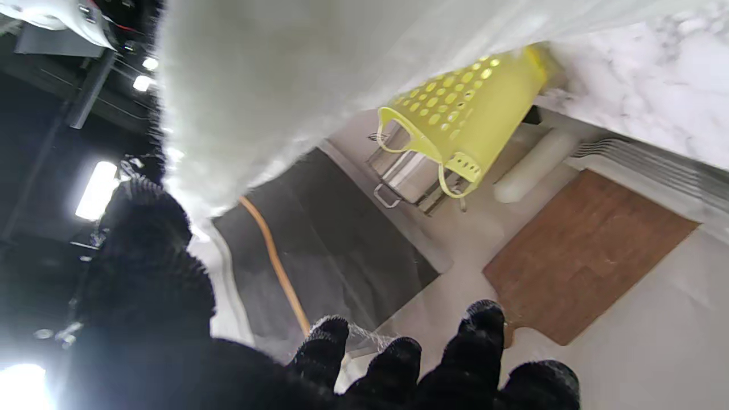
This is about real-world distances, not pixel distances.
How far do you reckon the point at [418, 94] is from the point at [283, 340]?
625 mm.
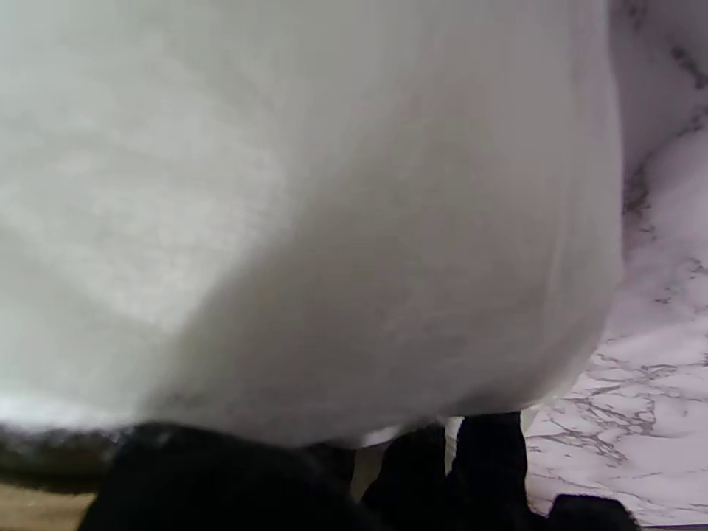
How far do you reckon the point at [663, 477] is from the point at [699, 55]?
310 mm.
